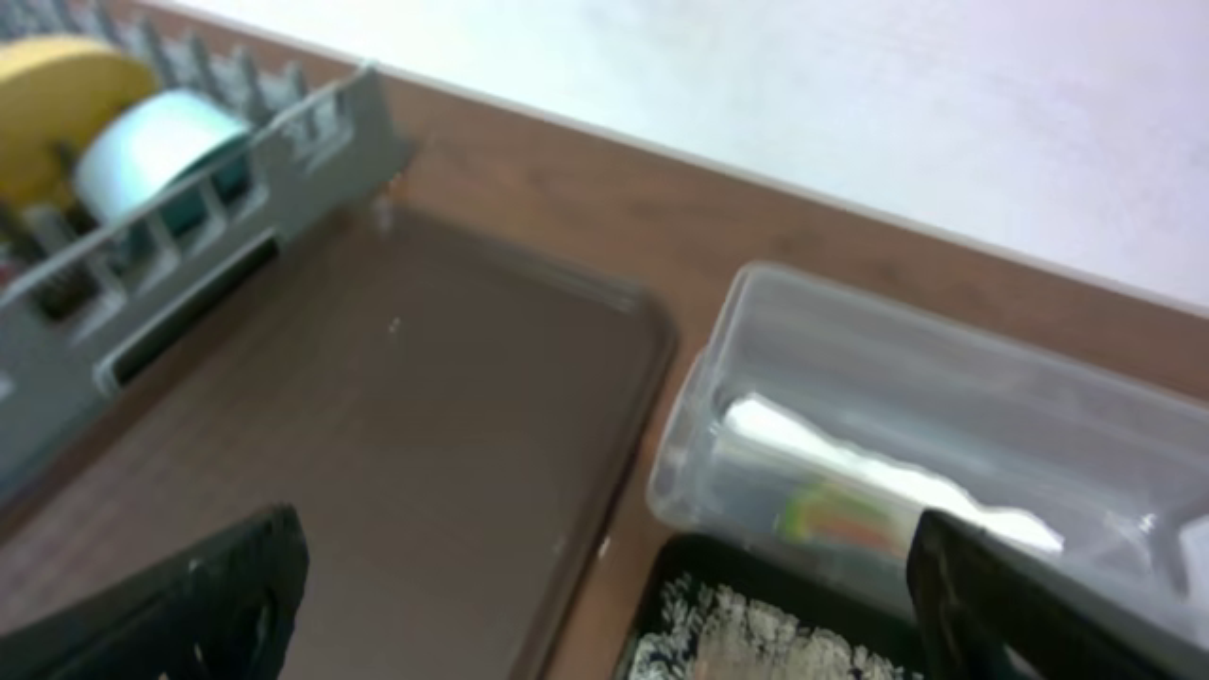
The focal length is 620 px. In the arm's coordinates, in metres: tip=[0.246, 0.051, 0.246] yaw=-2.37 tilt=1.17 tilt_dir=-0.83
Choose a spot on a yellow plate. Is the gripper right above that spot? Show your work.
Yellow plate: pixel (72, 82)
Spot straight below the gripper: below the image
Error right in the image ≈ -0.297 m
Error up in the image ≈ 0.300 m
Image right, in the arm's axes = (cos(yaw), sin(yaw)) = (cos(-2.37), sin(-2.37)) = (-0.717, -0.697)
Image up, in the arm's axes = (-sin(yaw), cos(yaw)) = (0.697, -0.717)
Move = error right × image right + error up × image up = -0.297 × (-0.717, -0.697) + 0.300 × (0.697, -0.717) = (0.422, -0.008) m
Goal = tip + move = (0.246, 0.051) + (0.422, -0.008) = (0.668, 0.043) m
Distance to move = √(0.422² + (-0.008)²) = 0.422 m
Lined up (within 0.02 m)? 0.422 ≥ 0.02, so no
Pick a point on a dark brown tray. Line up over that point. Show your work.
Dark brown tray: pixel (408, 388)
Spot straight below the gripper: below the image
Error right in the image ≈ -0.111 m
Error up in the image ≈ 0.211 m
Image right, in the arm's axes = (cos(yaw), sin(yaw)) = (cos(-2.37), sin(-2.37)) = (-0.717, -0.697)
Image up, in the arm's axes = (-sin(yaw), cos(yaw)) = (0.697, -0.717)
Move = error right × image right + error up × image up = -0.111 × (-0.717, -0.697) + 0.211 × (0.697, -0.717) = (0.227, -0.074) m
Goal = tip + move = (0.246, 0.051) + (0.227, -0.074) = (0.473, -0.023) m
Distance to move = √(0.227² + (-0.074)²) = 0.239 m
Lined up to begin with (within 0.02 m)? 0.239 ≥ 0.02, so no
